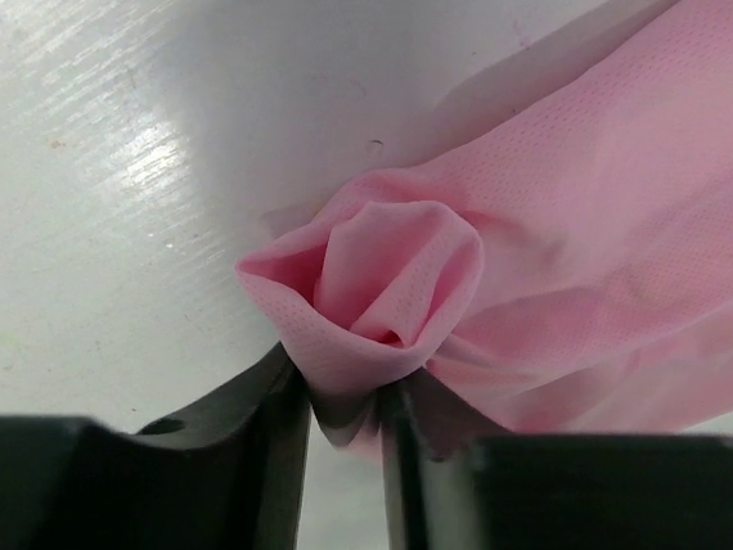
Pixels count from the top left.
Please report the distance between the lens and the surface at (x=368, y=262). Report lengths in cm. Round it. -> The camera sees the surface at (x=368, y=262) at a depth of 12 cm.
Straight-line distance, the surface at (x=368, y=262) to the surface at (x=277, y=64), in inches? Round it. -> The 3D distance between the surface at (x=368, y=262) and the surface at (x=277, y=64) comes to 2 in.
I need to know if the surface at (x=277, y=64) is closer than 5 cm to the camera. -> no
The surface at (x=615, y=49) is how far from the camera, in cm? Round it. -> Relative to the camera, the surface at (x=615, y=49) sits at a depth of 11 cm.
